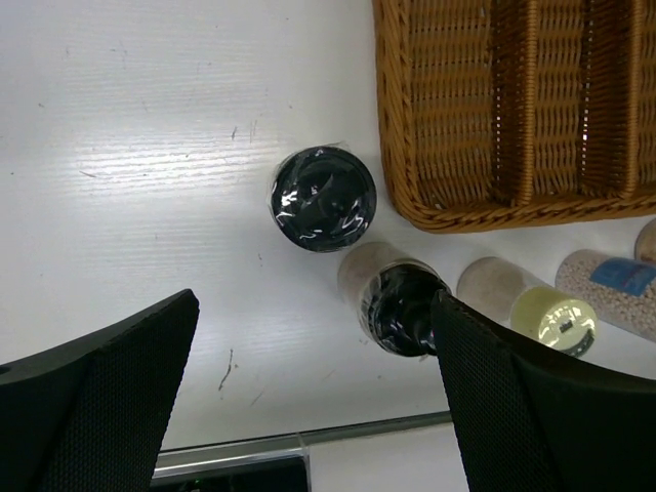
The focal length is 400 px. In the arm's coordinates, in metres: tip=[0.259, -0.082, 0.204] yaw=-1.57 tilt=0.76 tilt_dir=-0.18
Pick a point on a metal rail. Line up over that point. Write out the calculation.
Metal rail: pixel (309, 446)
Spot straight below the gripper: (283, 237)
Offset right in the picture ≈ 0.022 m
Offset up in the picture ≈ -0.198 m
Picture right, in the arm's axes = (cos(yaw), sin(yaw)) = (cos(-1.57), sin(-1.57)) = (0.001, -1.000)
Picture up, in the arm's axes = (-sin(yaw), cos(yaw)) = (1.000, 0.001)
Move = offset right × picture right + offset up × picture up = 0.022 × (0.001, -1.000) + (-0.198) × (1.000, 0.001) = (-0.198, -0.022) m
New position = tip + move = (0.259, -0.082) + (-0.198, -0.022) = (0.061, -0.104) m
Distance to move = √((-0.198)² + (-0.022)²) = 0.199 m
Lined up already (within 0.02 m)? 0.199 ≥ 0.02, so no
